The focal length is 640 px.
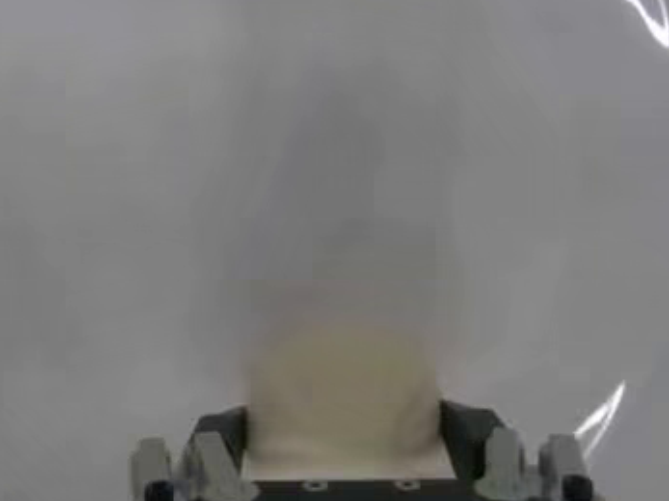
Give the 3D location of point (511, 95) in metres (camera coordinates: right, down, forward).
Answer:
(0.071, -0.062, 0.259)

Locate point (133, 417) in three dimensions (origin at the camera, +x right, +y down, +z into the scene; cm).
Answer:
(-7.4, 6.1, 22.9)

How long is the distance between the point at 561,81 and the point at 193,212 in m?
0.16

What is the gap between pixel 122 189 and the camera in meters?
0.22

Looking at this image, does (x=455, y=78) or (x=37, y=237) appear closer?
(x=37, y=237)

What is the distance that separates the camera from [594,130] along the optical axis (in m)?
0.27

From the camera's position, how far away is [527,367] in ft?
0.89

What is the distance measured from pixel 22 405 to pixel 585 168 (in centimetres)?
23.7

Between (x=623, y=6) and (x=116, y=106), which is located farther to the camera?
(x=623, y=6)

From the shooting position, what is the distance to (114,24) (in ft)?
0.71

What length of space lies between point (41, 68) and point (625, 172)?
0.23 meters

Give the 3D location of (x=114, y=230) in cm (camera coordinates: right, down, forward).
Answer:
(-7.8, -0.7, 22.2)

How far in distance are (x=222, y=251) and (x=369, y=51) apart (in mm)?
93

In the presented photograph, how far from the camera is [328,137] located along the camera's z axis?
0.24m

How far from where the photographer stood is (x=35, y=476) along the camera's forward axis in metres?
0.22

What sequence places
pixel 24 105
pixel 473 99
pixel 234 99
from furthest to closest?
pixel 473 99
pixel 234 99
pixel 24 105

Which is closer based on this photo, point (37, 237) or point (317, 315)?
point (37, 237)

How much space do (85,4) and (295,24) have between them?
0.07 m

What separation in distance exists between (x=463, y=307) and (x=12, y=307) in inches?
6.73

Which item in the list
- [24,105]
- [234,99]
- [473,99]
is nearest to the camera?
[24,105]

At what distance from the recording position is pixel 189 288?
231 mm

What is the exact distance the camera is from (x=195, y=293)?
0.23 metres

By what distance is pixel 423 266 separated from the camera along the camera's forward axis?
0.26 m
